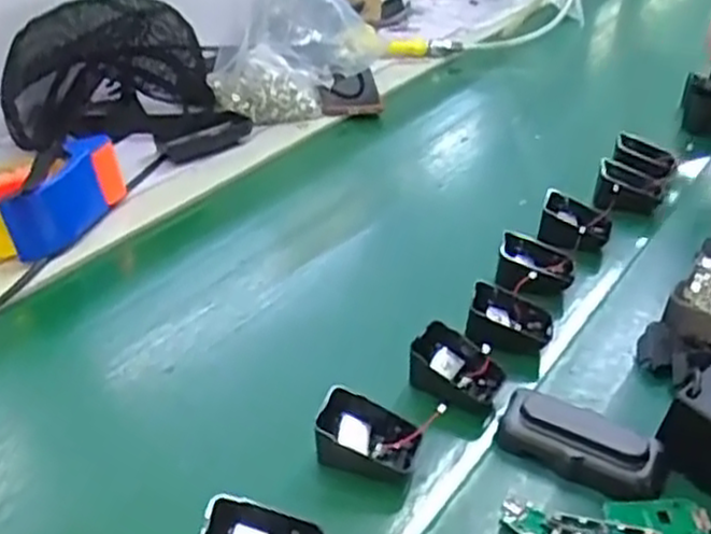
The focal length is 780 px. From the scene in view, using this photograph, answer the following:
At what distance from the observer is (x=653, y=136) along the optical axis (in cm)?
189.8

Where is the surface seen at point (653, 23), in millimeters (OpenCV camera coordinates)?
(624, -510, 1635)

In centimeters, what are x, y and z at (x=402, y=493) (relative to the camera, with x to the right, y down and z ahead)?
(3.1, 14.6, 50.6)

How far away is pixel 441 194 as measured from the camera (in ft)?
3.361

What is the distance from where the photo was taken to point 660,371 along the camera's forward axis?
59.0cm

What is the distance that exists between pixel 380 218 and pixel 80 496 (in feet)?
1.695

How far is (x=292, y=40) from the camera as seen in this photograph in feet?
3.045

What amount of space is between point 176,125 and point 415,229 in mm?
335

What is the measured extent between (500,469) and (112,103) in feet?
2.203

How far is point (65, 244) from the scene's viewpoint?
29.06 inches

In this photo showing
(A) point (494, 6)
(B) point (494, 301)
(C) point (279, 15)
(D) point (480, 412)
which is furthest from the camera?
(A) point (494, 6)

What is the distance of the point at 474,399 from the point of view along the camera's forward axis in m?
0.568

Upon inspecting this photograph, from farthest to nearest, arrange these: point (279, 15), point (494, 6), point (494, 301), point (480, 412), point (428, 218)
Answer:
point (494, 6) > point (428, 218) > point (279, 15) > point (494, 301) > point (480, 412)

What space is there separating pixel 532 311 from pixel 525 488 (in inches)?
6.67

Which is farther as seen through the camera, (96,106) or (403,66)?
(403,66)

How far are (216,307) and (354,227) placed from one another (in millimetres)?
377

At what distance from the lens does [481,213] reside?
102.8 cm

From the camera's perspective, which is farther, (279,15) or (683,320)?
(279,15)

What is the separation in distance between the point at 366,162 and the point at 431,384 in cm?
50.2

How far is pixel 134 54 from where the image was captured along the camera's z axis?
0.969 m

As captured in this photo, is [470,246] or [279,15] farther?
[470,246]

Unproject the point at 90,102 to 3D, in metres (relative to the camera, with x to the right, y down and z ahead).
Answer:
(-0.321, -0.199, 0.956)

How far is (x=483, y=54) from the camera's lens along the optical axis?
1.148 metres
